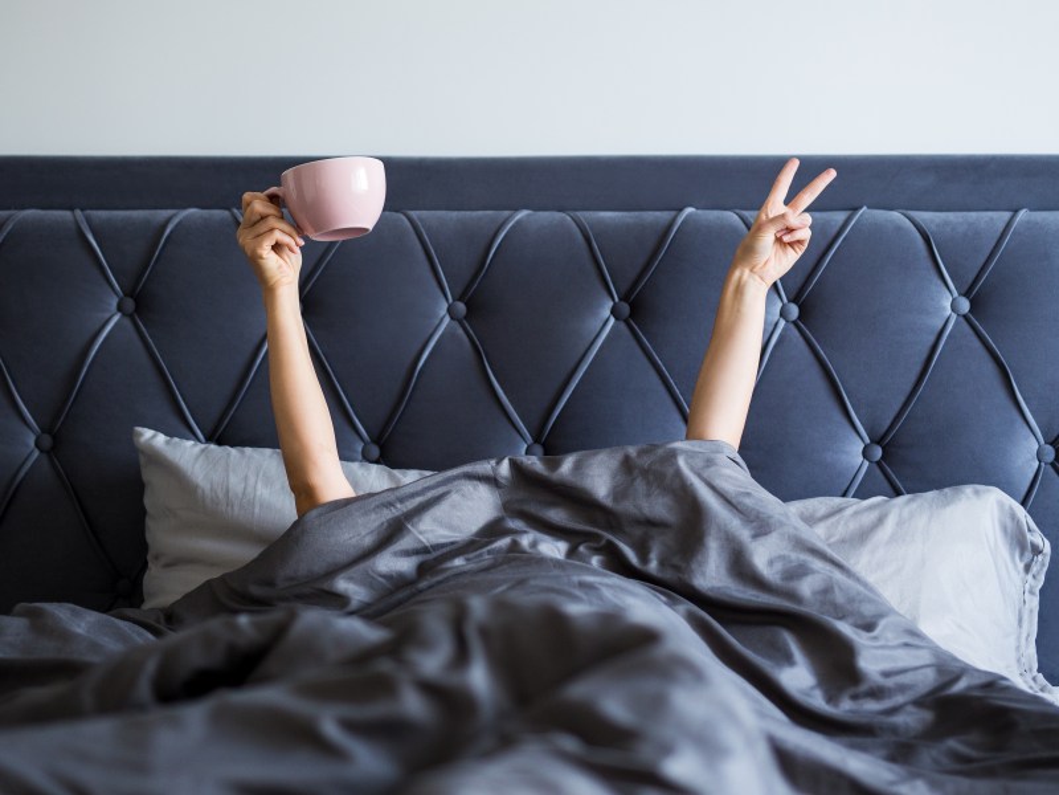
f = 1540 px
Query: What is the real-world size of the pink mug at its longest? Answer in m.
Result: I make the pink mug about 0.14 m.
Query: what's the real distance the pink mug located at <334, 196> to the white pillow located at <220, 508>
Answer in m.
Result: Somewhere around 0.47 m.
